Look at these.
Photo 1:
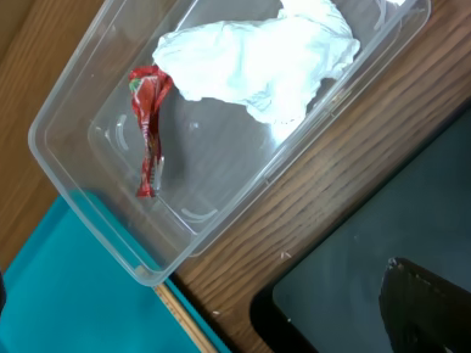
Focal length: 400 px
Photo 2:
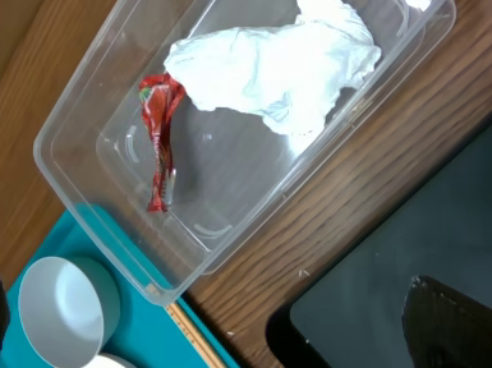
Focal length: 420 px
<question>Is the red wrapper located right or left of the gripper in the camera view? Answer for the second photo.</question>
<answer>Left.</answer>
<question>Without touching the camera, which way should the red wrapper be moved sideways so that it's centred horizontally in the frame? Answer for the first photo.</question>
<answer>Right.</answer>
